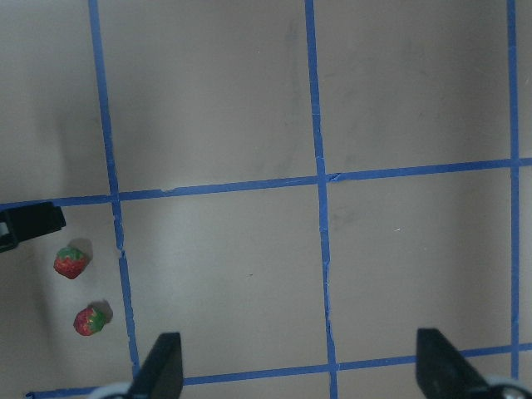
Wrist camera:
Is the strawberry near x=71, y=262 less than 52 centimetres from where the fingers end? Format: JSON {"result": true}
